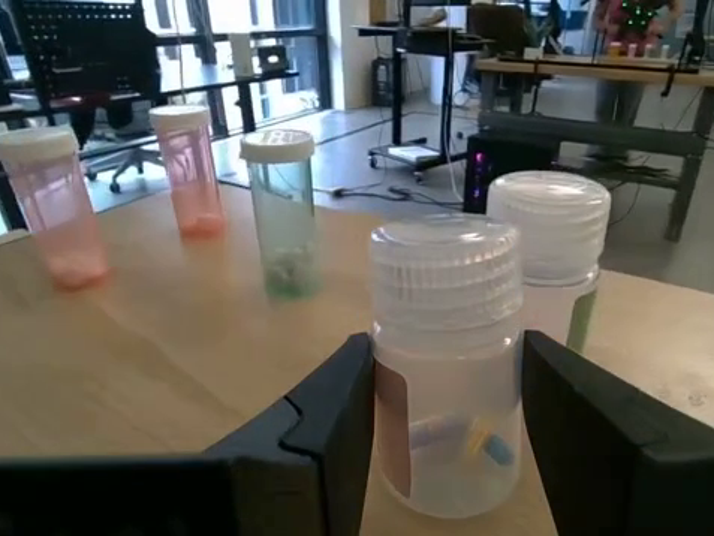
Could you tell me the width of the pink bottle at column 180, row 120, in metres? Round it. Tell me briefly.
Somewhere near 0.02 m.
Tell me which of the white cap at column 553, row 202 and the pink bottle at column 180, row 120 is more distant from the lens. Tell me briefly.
The farther one is the pink bottle.
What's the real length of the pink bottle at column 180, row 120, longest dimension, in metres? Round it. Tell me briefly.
It's about 0.06 m long.
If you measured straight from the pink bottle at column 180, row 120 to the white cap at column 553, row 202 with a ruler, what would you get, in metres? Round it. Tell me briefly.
Straight line: 0.17 m.
